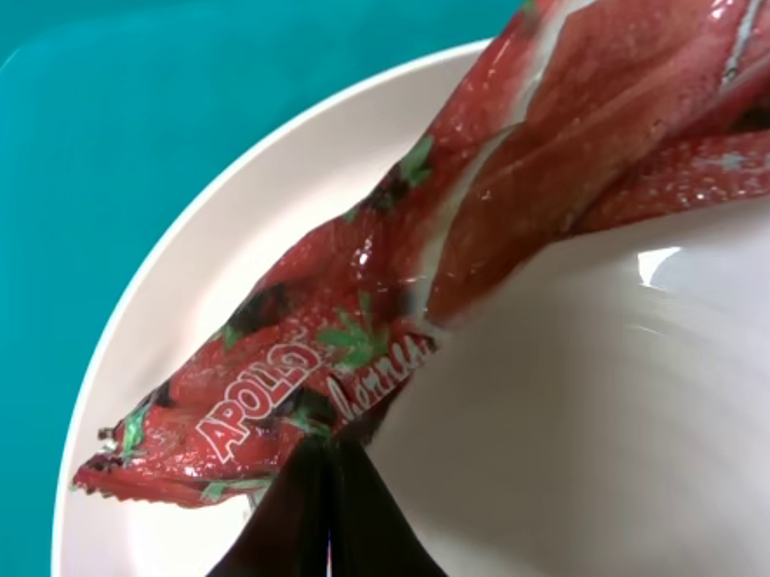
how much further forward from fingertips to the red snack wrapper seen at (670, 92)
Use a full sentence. Moving straight along its axis, the tool tip reaches the level of the red snack wrapper seen at (670, 92) after 1.0 cm.
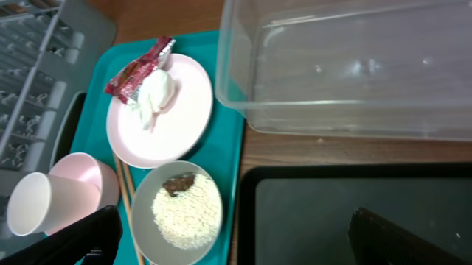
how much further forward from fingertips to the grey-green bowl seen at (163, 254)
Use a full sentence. Moving straight along its axis, the tool tip reaches the level of the grey-green bowl seen at (163, 254) after 12.6 cm.
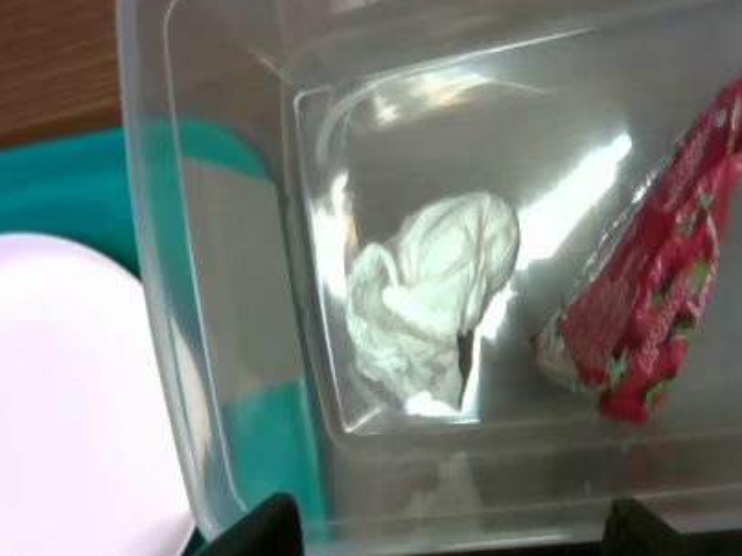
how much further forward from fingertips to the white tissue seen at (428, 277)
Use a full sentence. Moving straight along its axis, the tool tip reaches the level of the white tissue seen at (428, 277) after 13.3 cm.
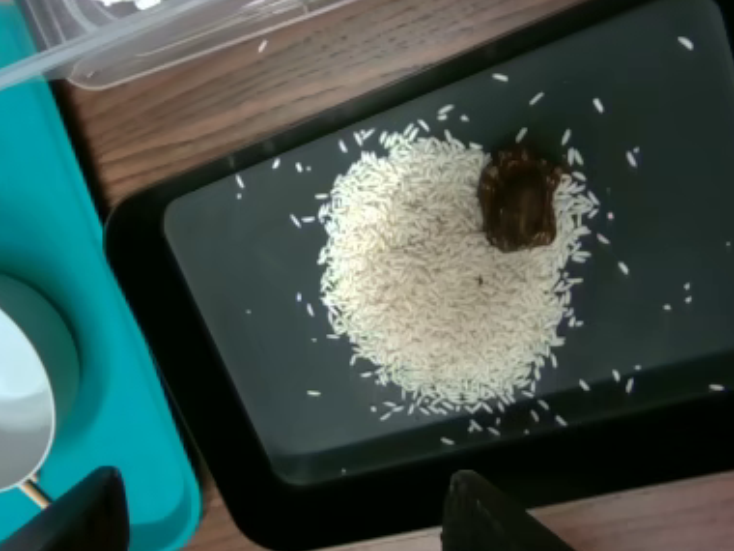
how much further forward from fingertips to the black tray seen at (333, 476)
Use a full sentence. Moving straight along its axis, the tool tip reaches the level of the black tray seen at (333, 476) after 18.4 cm.
